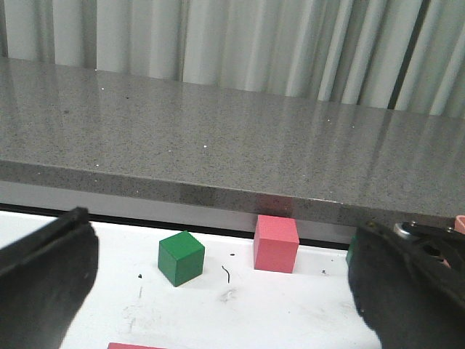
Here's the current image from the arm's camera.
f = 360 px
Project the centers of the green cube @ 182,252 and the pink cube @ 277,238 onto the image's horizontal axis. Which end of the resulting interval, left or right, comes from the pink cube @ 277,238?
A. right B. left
A. right
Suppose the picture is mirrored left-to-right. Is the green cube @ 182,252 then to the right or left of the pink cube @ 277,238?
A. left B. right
B. right
